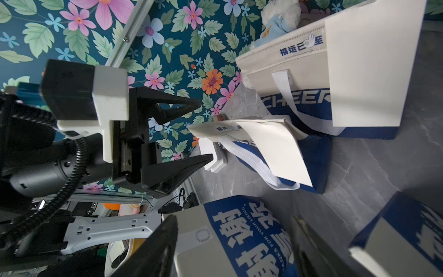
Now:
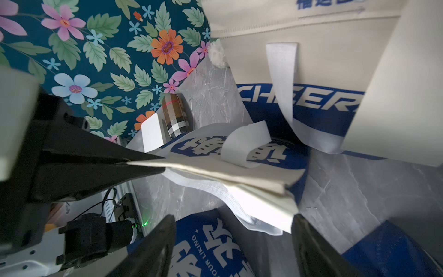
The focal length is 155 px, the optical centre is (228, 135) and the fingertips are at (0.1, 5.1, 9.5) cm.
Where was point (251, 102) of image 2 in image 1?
[272, 107]
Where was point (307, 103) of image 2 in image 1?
[308, 101]
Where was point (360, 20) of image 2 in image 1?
[313, 54]
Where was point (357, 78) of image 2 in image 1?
[327, 80]
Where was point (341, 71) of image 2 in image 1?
[317, 78]
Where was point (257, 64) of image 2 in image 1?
[270, 84]
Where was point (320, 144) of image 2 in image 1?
[329, 129]
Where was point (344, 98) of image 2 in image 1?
[327, 93]
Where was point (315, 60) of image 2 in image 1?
[301, 75]
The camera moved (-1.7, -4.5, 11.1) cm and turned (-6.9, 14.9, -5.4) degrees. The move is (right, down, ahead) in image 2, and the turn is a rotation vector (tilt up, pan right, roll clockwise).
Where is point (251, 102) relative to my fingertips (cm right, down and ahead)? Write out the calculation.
Same point in image 1: (272, 107)
Lens distortion: small
Corrected for the turn = (272, 107) rotated by (6.9, -14.9, 5.4) degrees = (234, 91)
Shift in x = 234 − 251 = -17 px
Pixels from centre = 234 − 228 = 6 px
Depth = (focal length × move right − pixels from centre × move ahead) / shift = (155 × (-1.7) − 6 × 11.1) / (-17) = (-263.5 − 66.6) / (-17) = -330.1 / (-17) = 19.4 cm
Right of the camera ≈ 2.9 cm
Down from the camera ≈ -3.8 cm
Offset = (right, down, depth) − fingertips = (2.9, -3.8, 19.4) − (0.1, 5.1, 9.5) = (2.8, -8.9, 9.9) cm
Between the fingers? no
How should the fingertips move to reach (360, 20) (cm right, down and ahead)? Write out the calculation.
Same point in image 1: (313, 54)
Lens distortion: small
Corrected for the turn = (313, 54) rotated by (6.9, -14.9, 5.4) degrees = (277, 45)
Shift in x = 277 − 360 = -83 px
Pixels from centre = 277 − 228 = 49 px
Depth = (focal length × move right − pixels from centre × move ahead) / shift = (155 × (-1.7) − 49 × 11.1) / (-83) = (-263.5 − 543.9) / (-83) = -807.4 / (-83) = 9.7 cm
Right of the camera ≈ 8.2 cm
Down from the camera ≈ -6.7 cm
Offset = (right, down, depth) − fingertips = (8.2, -6.7, 9.7) − (0.1, 5.1, 9.5) = (8.1, -11.8, 0.2) cm
Between the fingers? no
